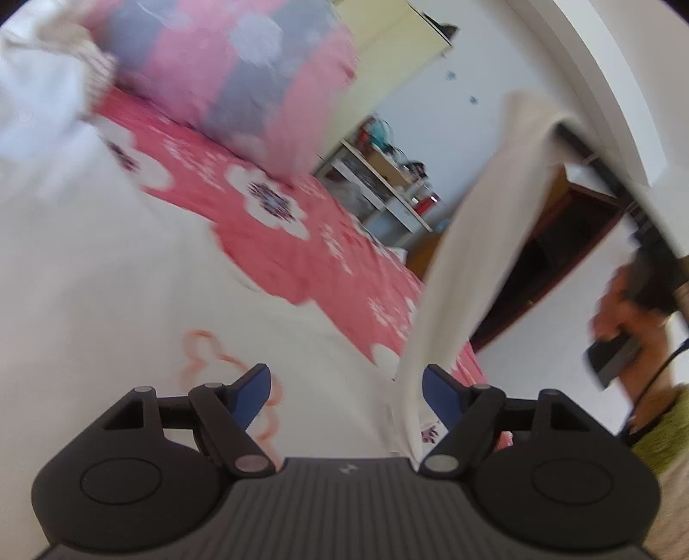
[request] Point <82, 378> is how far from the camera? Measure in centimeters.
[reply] 14.4 centimeters.
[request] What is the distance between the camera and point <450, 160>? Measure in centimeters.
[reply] 231.4 centimeters.
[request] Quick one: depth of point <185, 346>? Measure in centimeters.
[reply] 22.9 centimeters.
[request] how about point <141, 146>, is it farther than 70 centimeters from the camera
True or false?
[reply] False.
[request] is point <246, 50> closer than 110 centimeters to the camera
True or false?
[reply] True.
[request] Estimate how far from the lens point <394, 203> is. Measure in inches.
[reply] 83.0 inches.
